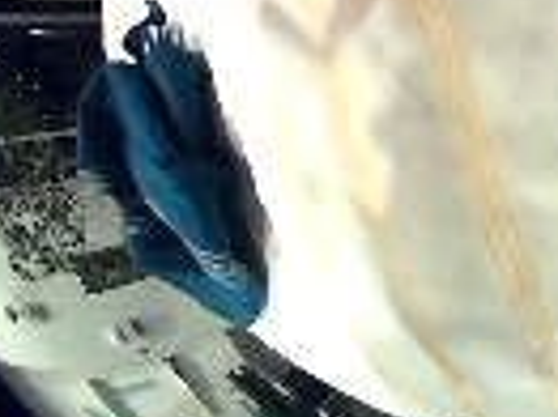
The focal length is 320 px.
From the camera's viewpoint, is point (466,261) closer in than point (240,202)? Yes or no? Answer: yes
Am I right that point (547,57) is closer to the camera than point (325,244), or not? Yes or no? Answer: yes
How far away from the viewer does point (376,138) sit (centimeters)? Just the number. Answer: 14
